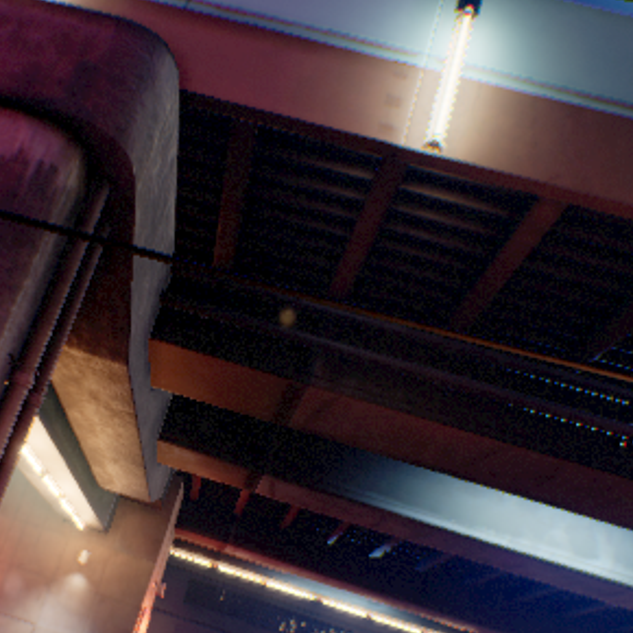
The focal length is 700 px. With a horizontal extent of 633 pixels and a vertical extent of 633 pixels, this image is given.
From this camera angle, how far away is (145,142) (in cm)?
728

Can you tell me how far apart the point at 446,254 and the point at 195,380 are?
432cm

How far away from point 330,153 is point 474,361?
407cm

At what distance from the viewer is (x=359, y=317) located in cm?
1085

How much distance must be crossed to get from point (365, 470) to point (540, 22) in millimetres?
9410

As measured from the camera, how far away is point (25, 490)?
69.5 ft

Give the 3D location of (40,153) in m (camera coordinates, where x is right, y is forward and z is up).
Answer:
(-2.67, 6.64, 1.55)

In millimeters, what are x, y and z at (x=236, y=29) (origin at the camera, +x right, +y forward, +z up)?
(-1018, 8708, 3242)

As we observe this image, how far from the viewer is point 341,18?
8973 millimetres

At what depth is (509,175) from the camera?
8.40 m

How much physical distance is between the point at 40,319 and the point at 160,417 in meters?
8.52

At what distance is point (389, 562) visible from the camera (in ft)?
85.4

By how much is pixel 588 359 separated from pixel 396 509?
6.23 metres

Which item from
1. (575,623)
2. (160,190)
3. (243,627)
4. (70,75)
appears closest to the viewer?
(70,75)

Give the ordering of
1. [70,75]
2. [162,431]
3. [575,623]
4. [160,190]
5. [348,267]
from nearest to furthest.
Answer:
[70,75] → [160,190] → [348,267] → [162,431] → [575,623]

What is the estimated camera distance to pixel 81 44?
7159 mm

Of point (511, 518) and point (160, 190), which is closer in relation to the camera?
point (160, 190)

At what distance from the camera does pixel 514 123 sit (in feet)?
28.6

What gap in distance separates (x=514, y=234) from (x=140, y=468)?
8999 mm

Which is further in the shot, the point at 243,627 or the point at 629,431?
the point at 243,627

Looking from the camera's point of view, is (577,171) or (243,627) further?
(243,627)

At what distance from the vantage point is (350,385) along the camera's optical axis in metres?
10.7

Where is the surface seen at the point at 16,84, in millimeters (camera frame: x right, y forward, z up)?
(-2956, 6821, 2252)
